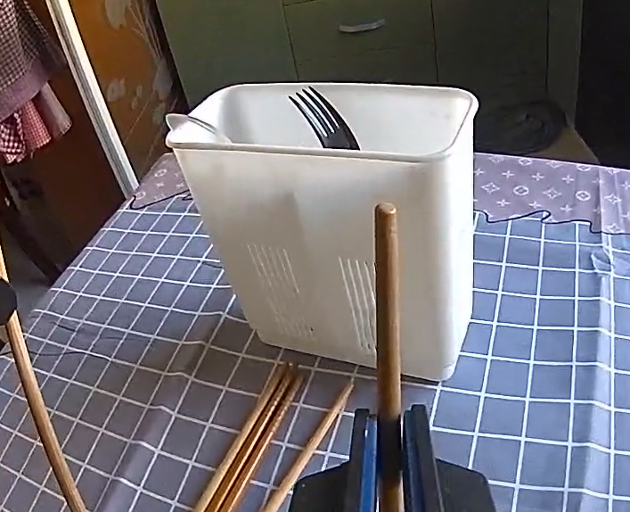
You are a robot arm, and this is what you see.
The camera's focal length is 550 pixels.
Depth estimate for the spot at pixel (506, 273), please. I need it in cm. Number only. 36.4
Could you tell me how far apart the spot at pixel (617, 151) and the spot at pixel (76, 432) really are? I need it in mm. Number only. 1479
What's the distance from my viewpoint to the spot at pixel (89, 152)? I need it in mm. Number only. 1348
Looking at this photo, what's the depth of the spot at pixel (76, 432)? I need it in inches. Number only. 13.3
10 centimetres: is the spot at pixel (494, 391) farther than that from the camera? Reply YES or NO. YES.
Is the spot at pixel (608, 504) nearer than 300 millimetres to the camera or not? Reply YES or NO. YES.
